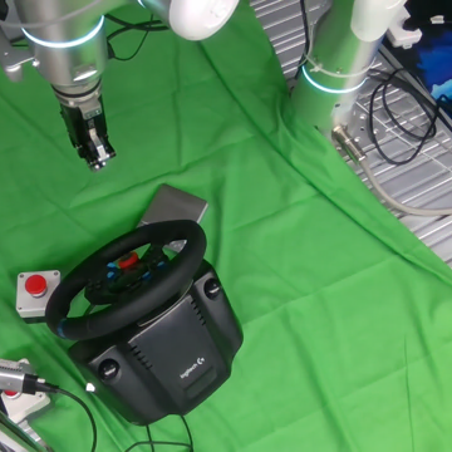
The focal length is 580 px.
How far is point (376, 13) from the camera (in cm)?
89.9
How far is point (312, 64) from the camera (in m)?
1.055
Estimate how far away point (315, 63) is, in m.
1.044
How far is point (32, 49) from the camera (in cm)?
70.7
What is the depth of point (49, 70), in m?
0.719
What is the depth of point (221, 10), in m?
0.638
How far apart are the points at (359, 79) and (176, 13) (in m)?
0.553
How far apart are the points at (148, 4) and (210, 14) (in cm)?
7.5
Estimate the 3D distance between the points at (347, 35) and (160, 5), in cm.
44.6
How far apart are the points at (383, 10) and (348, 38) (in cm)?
7.4
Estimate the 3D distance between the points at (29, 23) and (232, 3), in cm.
23.1
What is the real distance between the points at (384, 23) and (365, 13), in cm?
6.7
